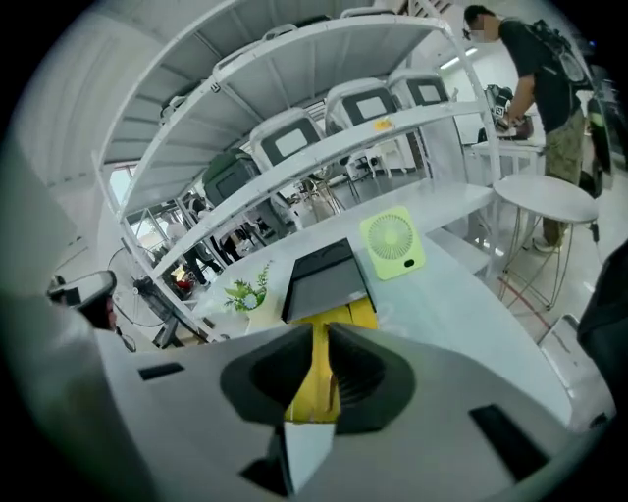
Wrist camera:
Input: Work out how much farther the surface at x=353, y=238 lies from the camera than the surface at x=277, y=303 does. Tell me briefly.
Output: by 20.6 cm
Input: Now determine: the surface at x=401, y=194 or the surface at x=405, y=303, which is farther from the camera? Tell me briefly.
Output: Farther: the surface at x=401, y=194
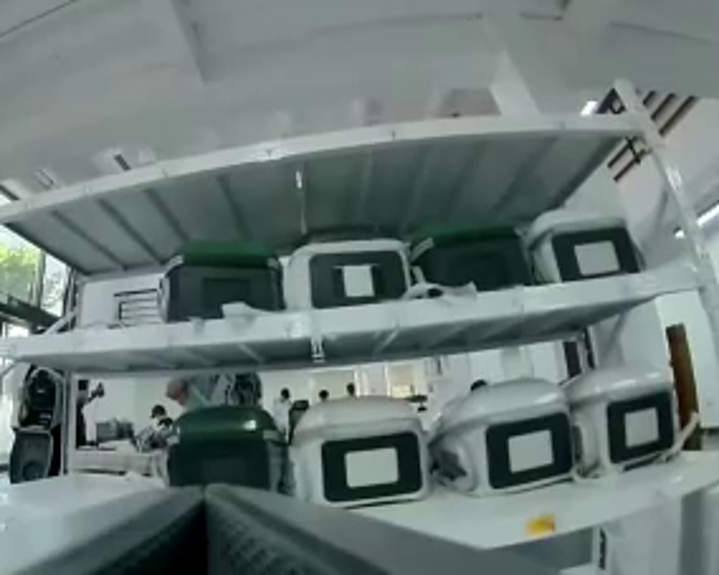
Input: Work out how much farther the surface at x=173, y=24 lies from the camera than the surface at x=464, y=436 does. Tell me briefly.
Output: by 29.6 cm
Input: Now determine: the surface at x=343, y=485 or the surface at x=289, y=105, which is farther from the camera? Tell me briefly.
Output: Farther: the surface at x=289, y=105
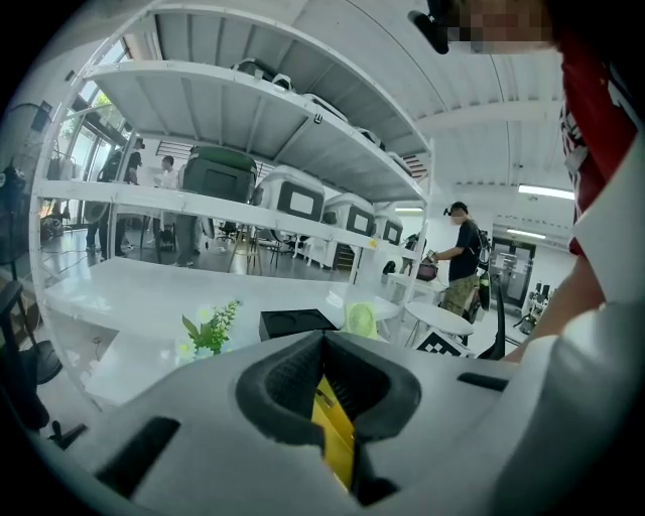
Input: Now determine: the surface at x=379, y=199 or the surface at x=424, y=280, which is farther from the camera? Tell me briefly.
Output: Farther: the surface at x=424, y=280
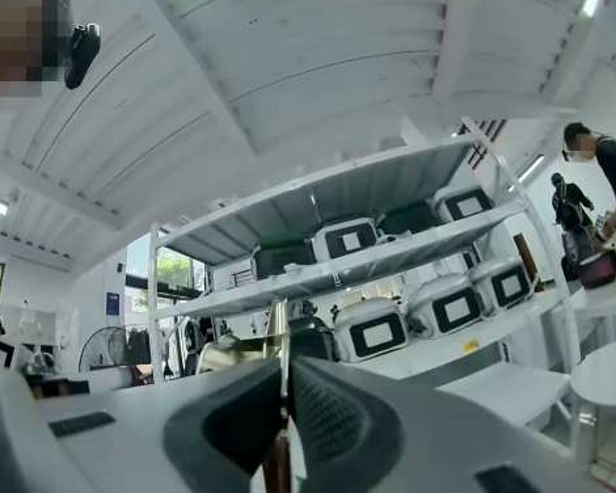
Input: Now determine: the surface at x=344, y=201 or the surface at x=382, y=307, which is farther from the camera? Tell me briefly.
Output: Farther: the surface at x=344, y=201
